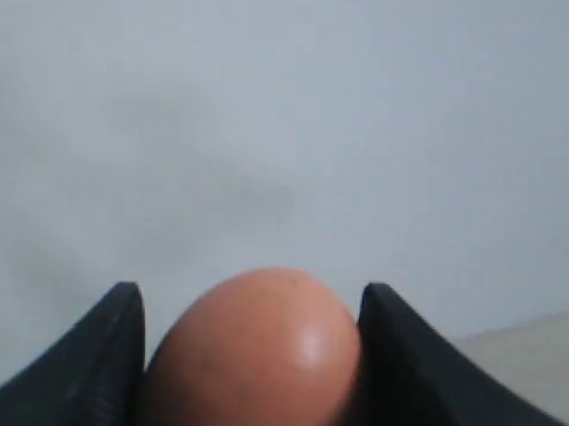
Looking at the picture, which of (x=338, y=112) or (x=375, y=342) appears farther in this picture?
(x=338, y=112)

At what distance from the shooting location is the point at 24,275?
511mm

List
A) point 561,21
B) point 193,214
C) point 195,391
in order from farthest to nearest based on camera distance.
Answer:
point 193,214 → point 561,21 → point 195,391

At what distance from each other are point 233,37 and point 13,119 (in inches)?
7.19

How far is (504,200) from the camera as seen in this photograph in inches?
17.26

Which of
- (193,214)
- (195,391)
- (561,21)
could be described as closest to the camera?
(195,391)

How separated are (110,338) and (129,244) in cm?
41.3

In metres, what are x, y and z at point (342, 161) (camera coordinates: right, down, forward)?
(0.044, -0.039, 0.438)

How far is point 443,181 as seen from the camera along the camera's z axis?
17.24 inches

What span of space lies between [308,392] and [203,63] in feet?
1.16

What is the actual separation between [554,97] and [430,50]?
89 millimetres

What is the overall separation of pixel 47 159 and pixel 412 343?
41.9 centimetres

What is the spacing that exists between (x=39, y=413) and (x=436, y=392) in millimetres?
51

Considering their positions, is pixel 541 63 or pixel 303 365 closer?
pixel 303 365

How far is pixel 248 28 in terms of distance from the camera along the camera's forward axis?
398 mm

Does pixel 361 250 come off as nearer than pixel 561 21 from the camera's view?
No

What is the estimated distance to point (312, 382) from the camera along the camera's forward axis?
92mm

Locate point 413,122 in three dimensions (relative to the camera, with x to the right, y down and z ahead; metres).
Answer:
(0.093, -0.065, 0.420)

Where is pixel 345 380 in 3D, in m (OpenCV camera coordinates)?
(0.010, 0.027, 0.097)

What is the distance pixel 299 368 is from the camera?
92 mm

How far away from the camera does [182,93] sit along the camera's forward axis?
0.42m

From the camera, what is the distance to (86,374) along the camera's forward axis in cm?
8.3

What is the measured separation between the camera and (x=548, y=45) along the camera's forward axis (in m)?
0.39
